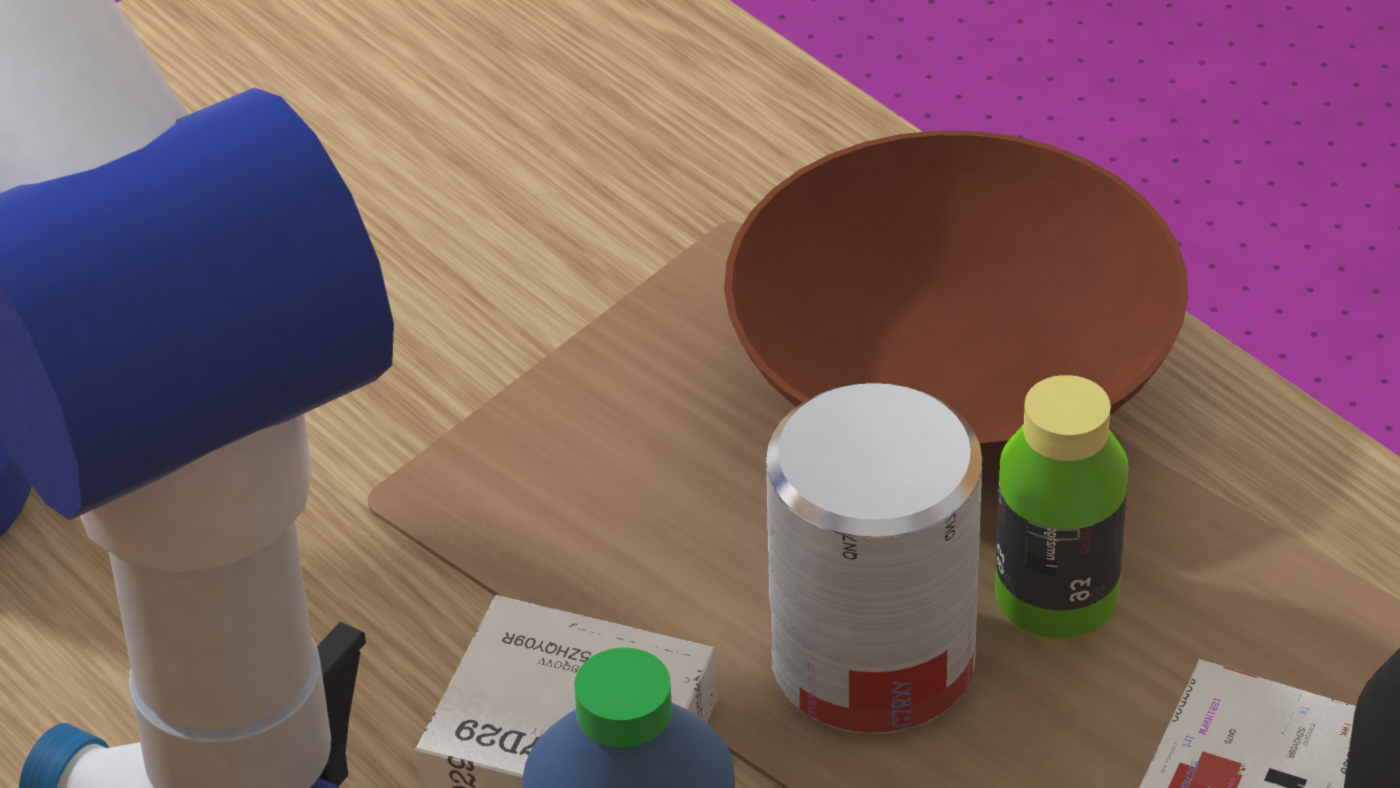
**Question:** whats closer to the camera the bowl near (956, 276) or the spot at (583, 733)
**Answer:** The spot at (583, 733).

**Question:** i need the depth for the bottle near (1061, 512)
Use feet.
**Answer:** 4.3 ft.

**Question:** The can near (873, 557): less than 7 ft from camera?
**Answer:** Yep.

